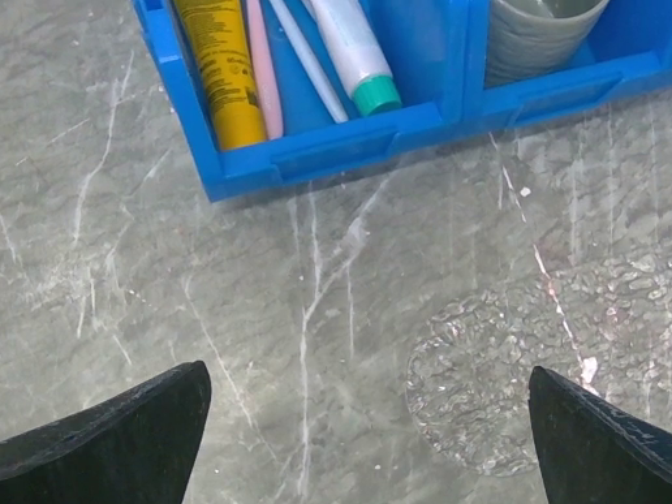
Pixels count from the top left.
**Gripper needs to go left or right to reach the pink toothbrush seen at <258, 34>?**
left

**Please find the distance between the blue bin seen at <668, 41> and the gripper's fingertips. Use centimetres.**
32.1 centimetres

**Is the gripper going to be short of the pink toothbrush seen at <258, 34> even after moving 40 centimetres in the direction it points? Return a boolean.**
false

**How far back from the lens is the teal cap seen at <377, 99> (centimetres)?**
34.4 centimetres

